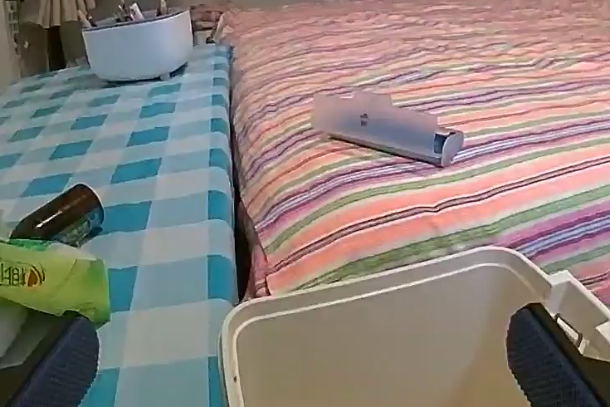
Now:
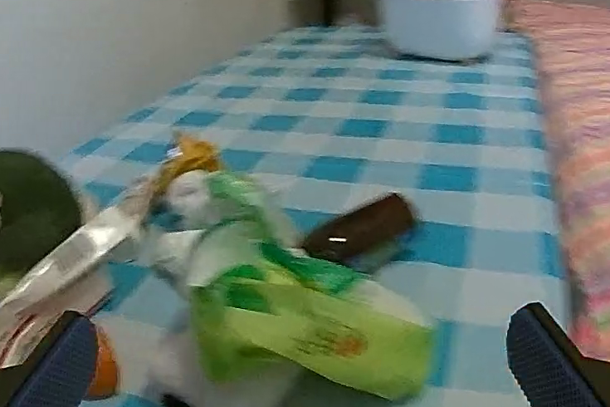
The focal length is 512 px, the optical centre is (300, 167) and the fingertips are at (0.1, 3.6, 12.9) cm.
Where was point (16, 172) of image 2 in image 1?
out of view
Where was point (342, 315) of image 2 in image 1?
[25, 257]
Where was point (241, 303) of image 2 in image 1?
out of view
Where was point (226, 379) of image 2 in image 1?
out of view
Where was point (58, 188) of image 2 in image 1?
out of view
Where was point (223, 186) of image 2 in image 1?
out of view
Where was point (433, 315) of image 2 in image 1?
[120, 265]
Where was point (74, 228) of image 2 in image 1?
out of view
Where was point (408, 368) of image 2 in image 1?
[88, 294]
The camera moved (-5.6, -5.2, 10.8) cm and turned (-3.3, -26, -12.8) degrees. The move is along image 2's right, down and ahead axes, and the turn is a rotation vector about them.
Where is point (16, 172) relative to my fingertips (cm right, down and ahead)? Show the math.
Match in image 1: out of view, so can't triangulate
Depth ~ 31.1 cm
Right of the camera ~ -19.5 cm
Down from the camera ~ 0.3 cm
Offset = (right, down, depth) - fingertips = (-19.5, 0.3, 31.1) - (0.1, 3.6, 12.9) = (-19.6, -3.3, 18.2) cm
Between the fingers? no
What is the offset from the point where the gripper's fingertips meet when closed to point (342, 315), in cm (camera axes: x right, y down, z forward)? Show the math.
Match in image 1: (25, 257)
Lens distortion: noticeable, but triangulation still works here
With the camera's turn undone = (25, 257) rotated by (3.3, 26, 12.8) degrees = (271, 187)
Disparity in y = 187 - 315 = -128 px
Pixels from centre = 187 - 167 = 20 px
Depth = (focal length * move down - pixels from centre * move ahead) / disparity = (512 * (-5.2) - 20 * 10.8) / (-128) = (-2662.4 - 216) / (-128) = -2878.4 / (-128) = 22.5 cm
Right of the camera ~ 1.9 cm
Down from the camera ~ 6.7 cm
Offset = (right, down, depth) - fingertips = (1.9, 6.7, 22.5) - (0.1, 3.6, 12.9) = (1.8, 3.1, 9.6) cm
Between the fingers? no
